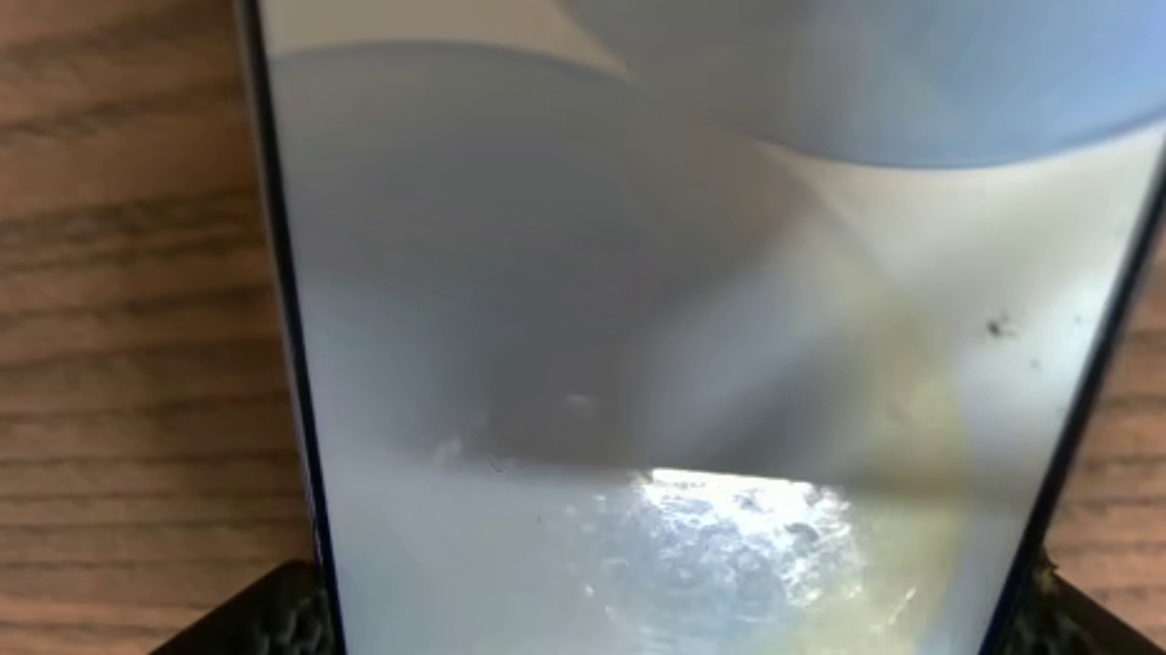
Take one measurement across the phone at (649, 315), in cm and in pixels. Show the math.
Real size ≈ 7.5 cm
Opposite edges: (283, 315), (1122, 315)
Size in pixels = 1122 - 283 = 839 px
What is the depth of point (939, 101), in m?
0.062
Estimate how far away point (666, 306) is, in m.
0.071
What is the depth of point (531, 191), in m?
0.067
